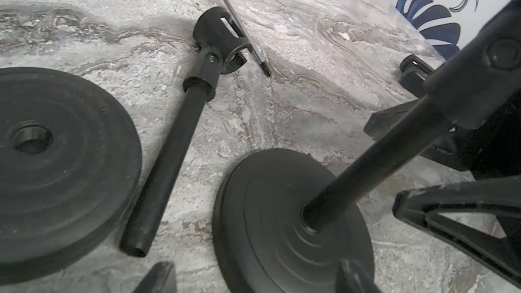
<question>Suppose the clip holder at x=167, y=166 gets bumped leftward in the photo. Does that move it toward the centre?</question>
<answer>no</answer>
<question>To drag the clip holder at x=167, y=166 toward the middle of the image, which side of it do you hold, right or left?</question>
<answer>right</answer>
